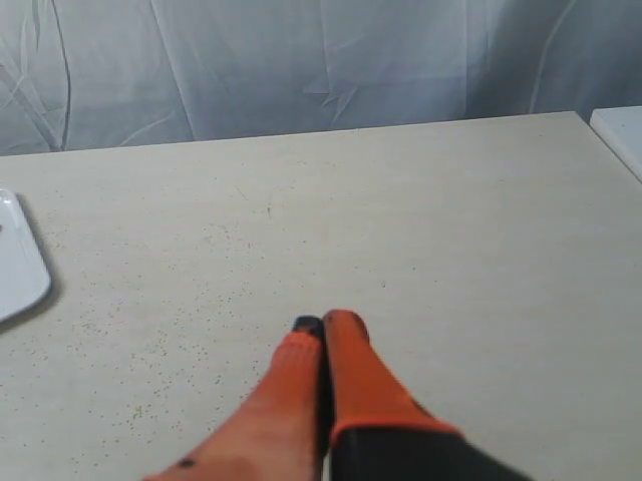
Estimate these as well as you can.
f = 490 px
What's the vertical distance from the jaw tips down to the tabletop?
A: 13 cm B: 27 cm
B
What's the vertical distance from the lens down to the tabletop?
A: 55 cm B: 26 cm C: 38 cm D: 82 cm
C
